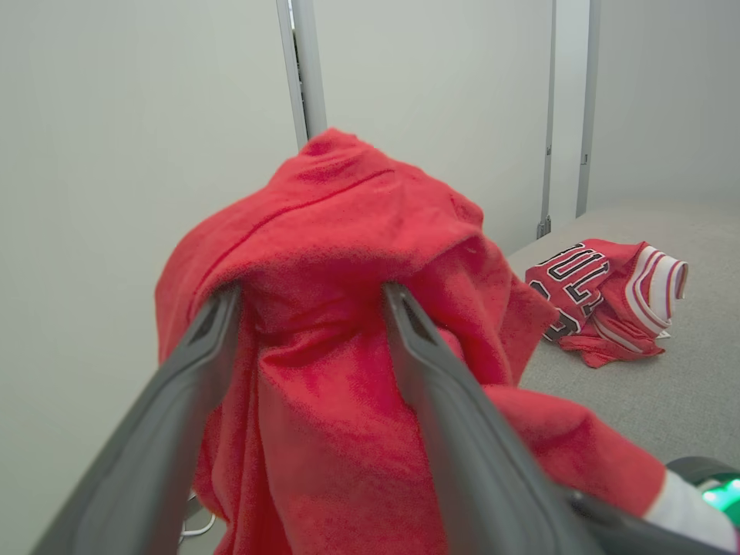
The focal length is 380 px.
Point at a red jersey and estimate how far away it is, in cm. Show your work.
Location: (602, 297)
Endpoints: (599, 240), (624, 360)
Span in pixels = √((624 − 599)² + (360 − 240)²) = 123 px
Physical span ≈ 14.8 cm
Distance = focal length × physical span ÷ span in pixels = 380 × 14.8 ÷ 123 = 45.7 cm
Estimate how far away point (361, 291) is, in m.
0.107
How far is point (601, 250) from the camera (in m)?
0.455
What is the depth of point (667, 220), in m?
0.835
